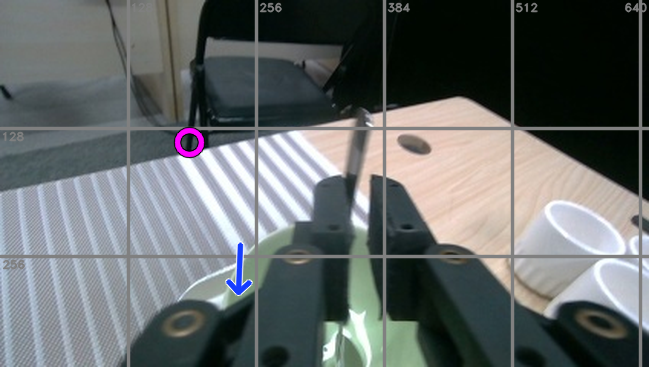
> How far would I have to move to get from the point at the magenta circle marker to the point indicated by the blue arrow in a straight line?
44.3 inches
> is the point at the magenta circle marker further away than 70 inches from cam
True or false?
false
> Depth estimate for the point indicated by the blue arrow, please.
7.0 inches
